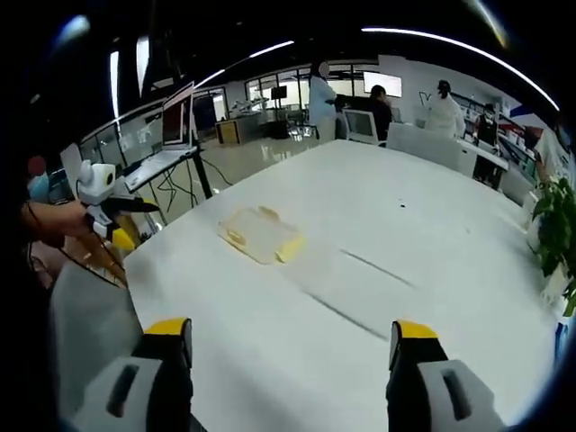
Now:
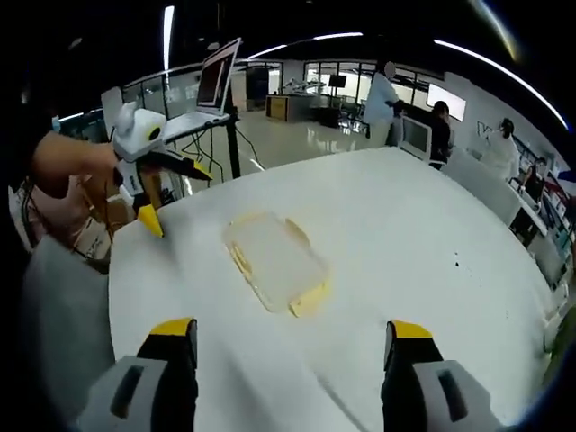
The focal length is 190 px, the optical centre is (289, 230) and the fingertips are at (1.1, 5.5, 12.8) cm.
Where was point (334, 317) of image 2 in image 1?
[310, 256]
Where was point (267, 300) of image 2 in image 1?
[259, 258]
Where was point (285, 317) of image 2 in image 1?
[275, 265]
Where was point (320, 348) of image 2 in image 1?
[306, 276]
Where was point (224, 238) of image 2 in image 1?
[217, 232]
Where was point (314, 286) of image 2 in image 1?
[292, 242]
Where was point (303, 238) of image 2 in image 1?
[274, 216]
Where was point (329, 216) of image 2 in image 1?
[292, 199]
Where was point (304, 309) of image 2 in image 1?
[288, 256]
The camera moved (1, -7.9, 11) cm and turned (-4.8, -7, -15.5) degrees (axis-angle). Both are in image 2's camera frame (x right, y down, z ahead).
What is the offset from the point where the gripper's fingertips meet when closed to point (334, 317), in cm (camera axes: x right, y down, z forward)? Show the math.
In image 1: (310, 256)
Lens distortion: too large to triangulate
Estimated depth ≈ 21.7 cm
Right of the camera ≈ 5.6 cm
Down from the camera ≈ 11.0 cm
From the fingertips = (right, down, depth) - fingertips = (5.6, 11.0, 21.7) - (1.1, 5.5, 12.8) = (4.5, 5.5, 8.9) cm
Would the fingertips close on that exact spot? no
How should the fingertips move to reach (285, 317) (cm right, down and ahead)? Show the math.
In image 1: (275, 265)
Lens distortion: too large to triangulate
Estimated depth ≈ 21.7 cm
Right of the camera ≈ -0.5 cm
Down from the camera ≈ 10.7 cm
From the fingertips = (right, down, depth) - fingertips = (-0.5, 10.7, 21.7) - (1.1, 5.5, 12.8) = (-1.6, 5.2, 8.9) cm
Would the fingertips close on that exact spot? no
